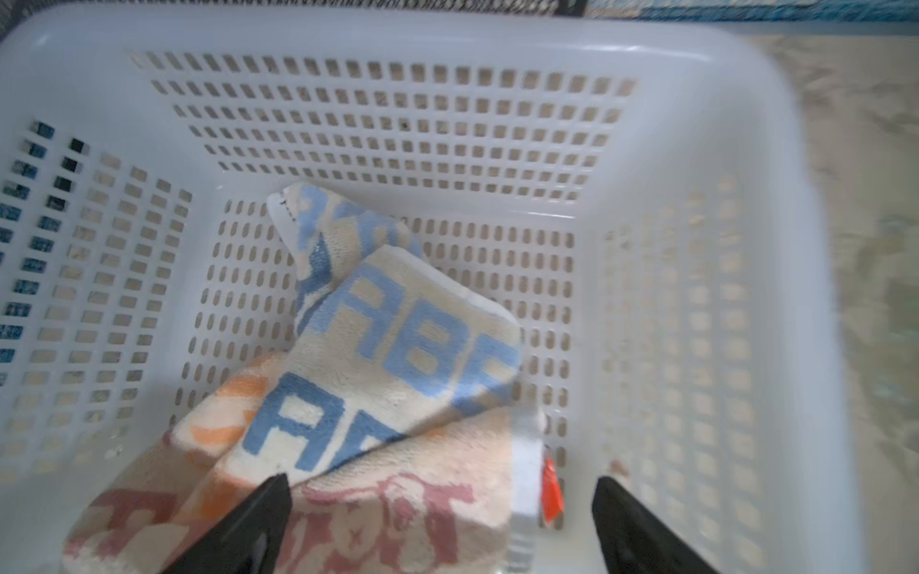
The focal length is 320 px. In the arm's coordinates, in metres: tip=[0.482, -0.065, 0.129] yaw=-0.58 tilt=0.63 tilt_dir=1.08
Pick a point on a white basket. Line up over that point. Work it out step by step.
White basket: at (448, 30)
Where the gripper would land: (447, 412)
Offset right in the image ~ 0.005 m
Offset up in the image ~ 0.154 m
Image right, in the arm's axes = (cos(yaw), sin(yaw)) = (cos(-0.58), sin(-0.58)) = (0.836, -0.548)
Image up, in the arm's axes = (-sin(yaw), cos(yaw)) = (0.548, 0.836)
Move = offset right * image right + offset up * image up = 0.005 * (0.836, -0.548) + 0.154 * (0.548, 0.836) = (0.089, 0.126) m
Target = tip + move = (0.482, -0.065) + (0.089, 0.126) = (0.571, 0.061) m
Length of the move = sqrt(0.089**2 + 0.126**2) = 0.154 m
Already lined up (within 0.02 m)? 0.154 >= 0.02, so no
